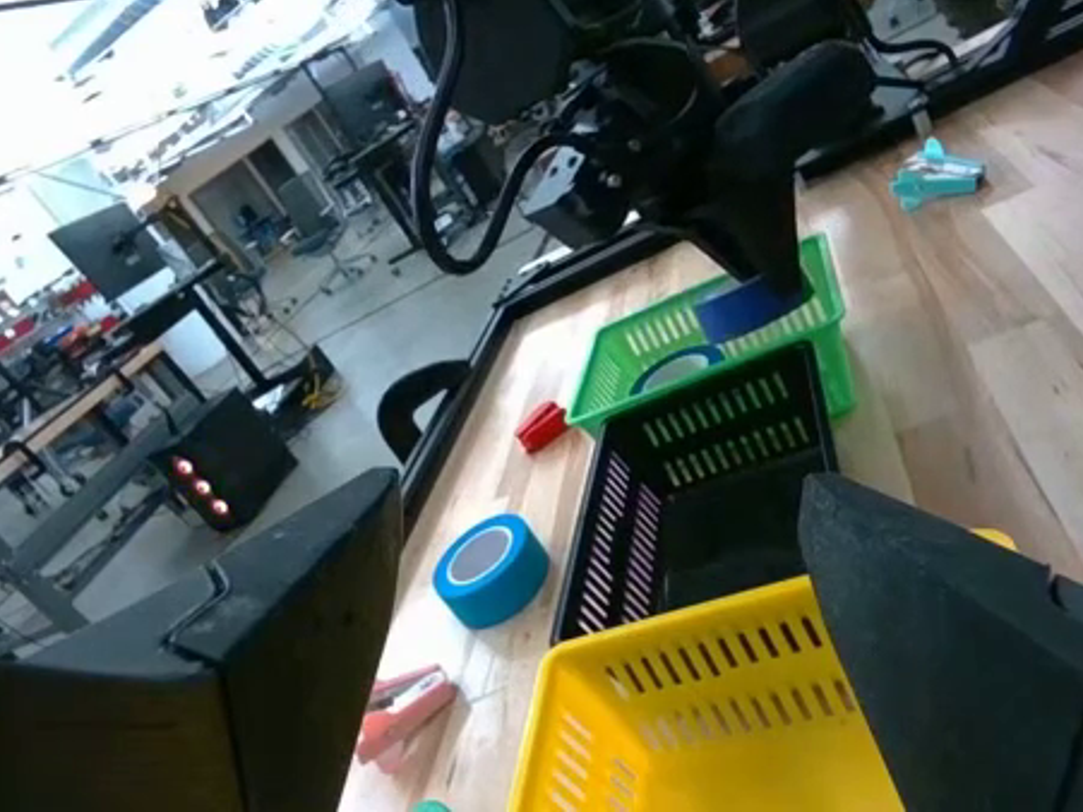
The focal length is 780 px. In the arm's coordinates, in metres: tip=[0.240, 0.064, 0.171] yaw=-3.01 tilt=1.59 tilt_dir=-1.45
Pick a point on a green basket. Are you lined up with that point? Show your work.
Green basket: pixel (654, 332)
Going straight down, the gripper lands: below the image
Error right in the image ≈ 0.016 m
Error up in the image ≈ 0.384 m
Image right, in the arm's axes = (cos(yaw), sin(yaw)) = (cos(-3.01), sin(-3.01)) = (-0.991, -0.131)
Image up, in the arm's axes = (-sin(yaw), cos(yaw)) = (0.131, -0.991)
Move = error right × image right + error up × image up = 0.016 × (-0.991, -0.131) + 0.384 × (0.131, -0.991) = (0.034, -0.383) m
New position = tip + move = (0.240, 0.064) + (0.034, -0.383) = (0.274, -0.319) m
Length of the move = √(0.034² + (-0.383)²) = 0.385 m
Lined up (within 0.02 m)? 0.385 ≥ 0.02, so no
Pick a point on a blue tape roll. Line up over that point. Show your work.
Blue tape roll: pixel (493, 568)
Going straight down, the gripper lands: below the image
Error right in the image ≈ -0.116 m
Error up in the image ≈ 0.259 m
Image right, in the arm's axes = (cos(yaw), sin(yaw)) = (cos(-3.01), sin(-3.01)) = (-0.991, -0.131)
Image up, in the arm's axes = (-sin(yaw), cos(yaw)) = (0.131, -0.991)
Move = error right × image right + error up × image up = -0.116 × (-0.991, -0.131) + 0.259 × (0.131, -0.991) = (0.149, -0.241) m
New position = tip + move = (0.240, 0.064) + (0.149, -0.241) = (0.389, -0.177) m
Length of the move = √(0.149² + (-0.241)²) = 0.283 m
Lined up before the move (within 0.02 m)? 0.283 ≥ 0.02, so no
